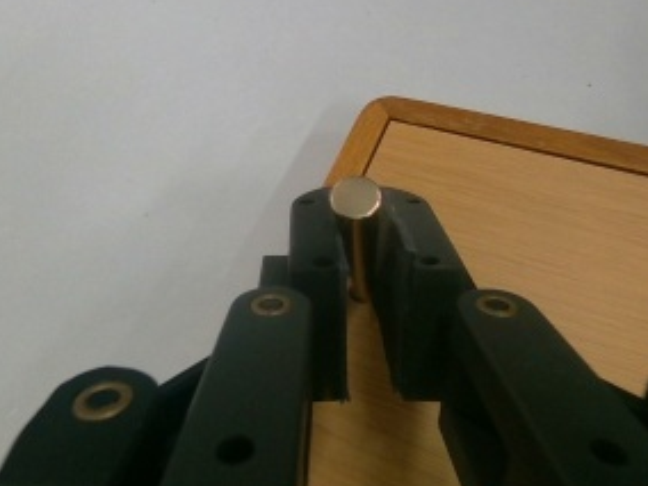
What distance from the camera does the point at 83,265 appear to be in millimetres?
126

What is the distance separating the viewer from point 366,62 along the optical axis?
0.174 metres

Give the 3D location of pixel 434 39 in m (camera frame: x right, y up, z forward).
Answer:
(0.042, 0.077, 0.187)

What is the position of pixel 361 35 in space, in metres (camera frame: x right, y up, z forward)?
(0.014, 0.075, 0.178)

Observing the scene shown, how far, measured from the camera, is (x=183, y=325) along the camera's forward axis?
12.6 cm

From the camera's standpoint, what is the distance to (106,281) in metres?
0.126

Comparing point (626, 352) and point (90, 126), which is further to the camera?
point (90, 126)

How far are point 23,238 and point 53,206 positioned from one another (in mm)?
11

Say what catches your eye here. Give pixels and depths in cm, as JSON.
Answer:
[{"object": "upright brass pin", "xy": [357, 199], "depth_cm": 9.3}, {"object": "board", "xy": [544, 233], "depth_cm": 13.3}]

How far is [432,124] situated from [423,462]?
3.68 inches

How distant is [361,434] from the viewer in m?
0.089

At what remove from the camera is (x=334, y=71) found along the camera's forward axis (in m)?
0.169

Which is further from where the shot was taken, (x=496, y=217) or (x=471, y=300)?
(x=496, y=217)

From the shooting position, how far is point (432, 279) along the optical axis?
0.075 metres

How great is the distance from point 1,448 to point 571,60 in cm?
22.9

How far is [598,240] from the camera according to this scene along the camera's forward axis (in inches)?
5.23

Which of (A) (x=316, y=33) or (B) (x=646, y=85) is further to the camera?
(B) (x=646, y=85)

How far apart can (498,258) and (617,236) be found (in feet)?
0.115
